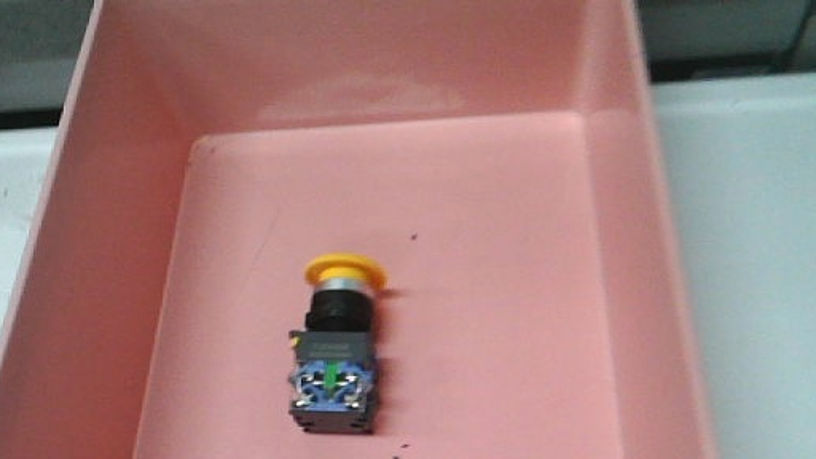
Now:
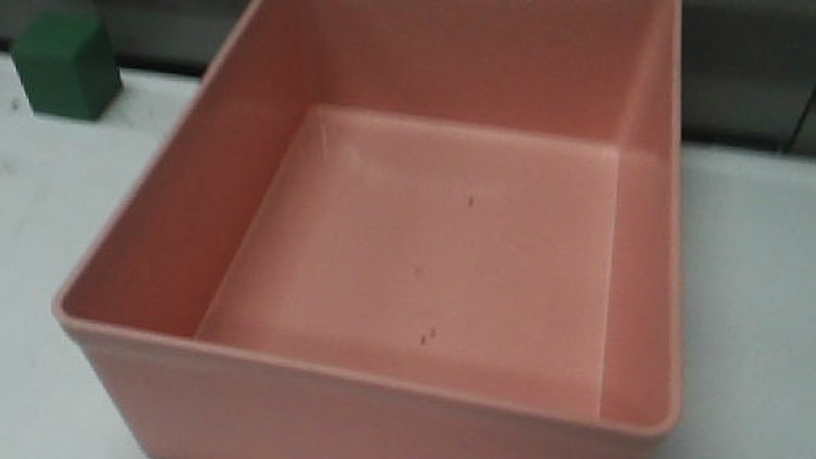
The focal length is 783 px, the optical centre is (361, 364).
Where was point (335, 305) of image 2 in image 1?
[280, 431]
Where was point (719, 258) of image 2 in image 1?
[727, 251]
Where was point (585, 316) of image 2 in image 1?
[579, 378]
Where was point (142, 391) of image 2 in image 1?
out of view
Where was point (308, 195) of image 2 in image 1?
[217, 273]
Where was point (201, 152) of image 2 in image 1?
[59, 322]
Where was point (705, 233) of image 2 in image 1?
[704, 216]
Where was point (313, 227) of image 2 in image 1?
[232, 320]
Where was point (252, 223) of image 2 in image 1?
[159, 333]
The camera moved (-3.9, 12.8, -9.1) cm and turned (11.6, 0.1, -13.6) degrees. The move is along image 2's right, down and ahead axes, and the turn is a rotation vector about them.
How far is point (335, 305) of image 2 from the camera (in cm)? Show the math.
Same point in image 1: (280, 431)
Lens distortion: small
Without the rotation = (280, 431) rotated by (-11.6, -0.1, 13.6) degrees = (242, 572)
Parallax in y = 572 − 305 = 267 px
Pixels from centre = 572 − 364 = 208 px
Depth = (focal length × move down − pixels from centre × move ahead) ÷ parallax = (783 × 12.8 − 208 × (-9.1)) ÷ 267 = (10022.4 − (-1892.8)) ÷ 267 = 11915.2 ÷ 267 = 44.6 cm
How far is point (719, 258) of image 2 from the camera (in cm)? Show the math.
Same point in image 1: (727, 251)
Lens distortion: small
Without the rotation = (727, 251) rotated by (-11.6, -0.1, 13.6) degrees = (724, 498)
Parallax in y = 498 − 258 = 240 px
Pixels from centre = 498 − 364 = 134 px
Depth = (focal length × move down − pixels from centre × move ahead) ÷ parallax = (783 × 12.8 − 134 × (-9.1)) ÷ 240 = (10022.4 − (-1219.4)) ÷ 240 = 11241.8 ÷ 240 = 46.8 cm
